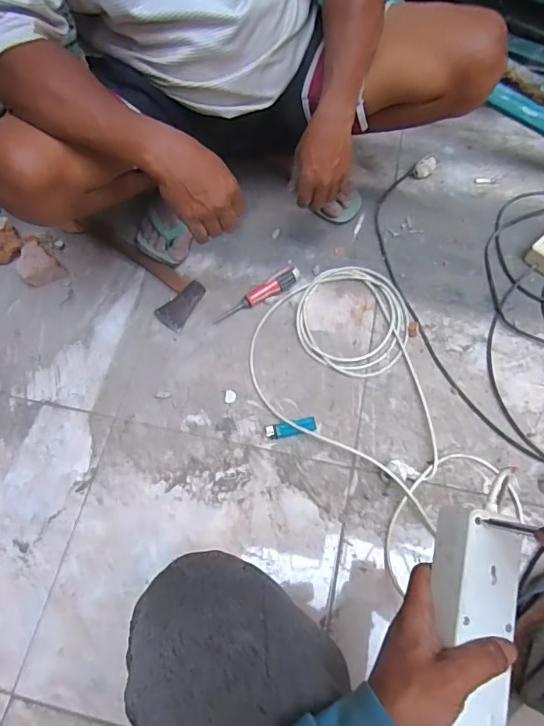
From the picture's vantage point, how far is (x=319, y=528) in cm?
72.9

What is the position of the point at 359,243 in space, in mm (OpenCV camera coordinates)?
(170, -232, 948)

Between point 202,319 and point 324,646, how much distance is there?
0.589m

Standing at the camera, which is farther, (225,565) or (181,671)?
(225,565)

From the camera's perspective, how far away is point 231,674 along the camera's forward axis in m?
0.344

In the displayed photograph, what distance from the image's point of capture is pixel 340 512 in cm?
74.0

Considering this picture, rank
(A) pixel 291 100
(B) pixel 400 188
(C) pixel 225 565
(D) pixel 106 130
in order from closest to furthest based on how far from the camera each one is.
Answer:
(C) pixel 225 565, (D) pixel 106 130, (A) pixel 291 100, (B) pixel 400 188

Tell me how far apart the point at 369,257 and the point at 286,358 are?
267 millimetres

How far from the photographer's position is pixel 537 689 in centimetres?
55.3

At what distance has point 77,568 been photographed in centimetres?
71.5

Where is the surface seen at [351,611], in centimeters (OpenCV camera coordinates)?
(11.1, 34.7, 68.1)

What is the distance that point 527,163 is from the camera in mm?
1038

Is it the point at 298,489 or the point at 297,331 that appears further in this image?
the point at 297,331

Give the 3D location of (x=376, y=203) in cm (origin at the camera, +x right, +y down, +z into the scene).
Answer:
(21.0, -31.9, 97.8)

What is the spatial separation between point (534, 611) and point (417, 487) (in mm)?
211

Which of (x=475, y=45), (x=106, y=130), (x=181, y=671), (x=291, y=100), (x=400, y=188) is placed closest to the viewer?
(x=181, y=671)

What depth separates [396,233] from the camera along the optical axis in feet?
3.110

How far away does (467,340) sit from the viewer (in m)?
0.855

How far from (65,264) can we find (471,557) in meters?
0.868

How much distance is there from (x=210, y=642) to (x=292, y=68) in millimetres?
788

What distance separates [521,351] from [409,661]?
64.5 cm

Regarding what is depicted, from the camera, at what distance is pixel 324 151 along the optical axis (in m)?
0.746

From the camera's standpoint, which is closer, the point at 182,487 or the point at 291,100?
the point at 182,487
